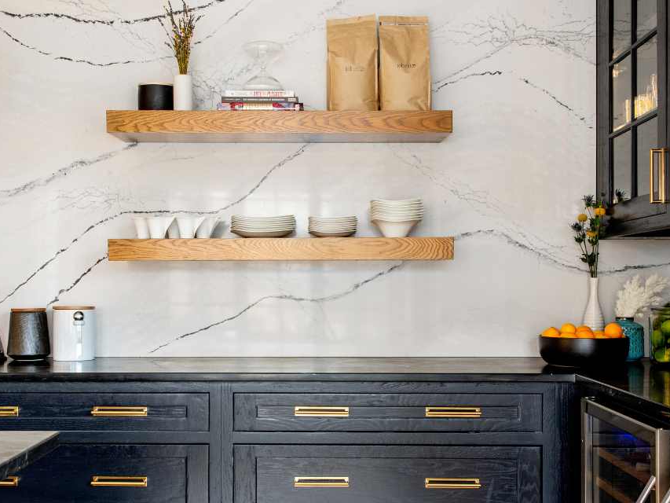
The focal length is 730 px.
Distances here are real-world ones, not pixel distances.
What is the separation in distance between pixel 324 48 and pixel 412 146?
1.73ft

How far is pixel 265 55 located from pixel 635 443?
187cm

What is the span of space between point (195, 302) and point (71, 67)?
3.47 ft

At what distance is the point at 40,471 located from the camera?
2349 millimetres

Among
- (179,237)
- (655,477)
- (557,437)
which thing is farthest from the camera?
(179,237)

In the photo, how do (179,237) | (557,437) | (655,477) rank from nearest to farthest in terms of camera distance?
1. (655,477)
2. (557,437)
3. (179,237)

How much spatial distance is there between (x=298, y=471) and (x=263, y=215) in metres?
1.03

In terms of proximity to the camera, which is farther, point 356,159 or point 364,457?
point 356,159

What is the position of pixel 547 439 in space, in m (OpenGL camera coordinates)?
(0.67, -0.60, -2.30)

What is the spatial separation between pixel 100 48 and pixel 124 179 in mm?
534

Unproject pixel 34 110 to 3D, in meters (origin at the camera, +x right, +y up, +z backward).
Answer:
(-1.19, 0.56, -2.92)

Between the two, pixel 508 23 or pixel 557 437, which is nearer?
pixel 557 437

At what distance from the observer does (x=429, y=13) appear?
290 centimetres

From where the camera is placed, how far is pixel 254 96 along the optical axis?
2.70 metres

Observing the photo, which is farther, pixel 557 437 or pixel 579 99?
pixel 579 99

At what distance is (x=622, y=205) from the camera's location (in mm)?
2553

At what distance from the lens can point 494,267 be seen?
2.87 metres

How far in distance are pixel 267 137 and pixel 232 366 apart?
88cm

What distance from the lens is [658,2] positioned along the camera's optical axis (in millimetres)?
2209

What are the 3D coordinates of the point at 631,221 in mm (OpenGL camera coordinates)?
(1013, 103, -2463)

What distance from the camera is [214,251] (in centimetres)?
266

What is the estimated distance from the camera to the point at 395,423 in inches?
91.2

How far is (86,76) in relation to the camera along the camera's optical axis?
2.91 metres
